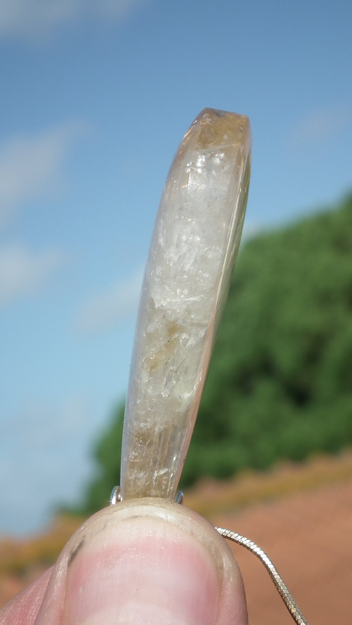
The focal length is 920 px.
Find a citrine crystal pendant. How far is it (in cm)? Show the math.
Pixel: (183, 299)
Endpoints: (143, 496), (221, 112)
Apparent size = √((221 − 143)² + (496 − 112)²) = 392 px
Physical size ≈ 3.9 cm
Depth = focal length × physical size / apparent size = 920 × 3.9 / 392 = 9.2 cm
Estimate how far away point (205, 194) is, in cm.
8.9
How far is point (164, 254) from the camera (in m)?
0.090
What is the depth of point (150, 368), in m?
0.093
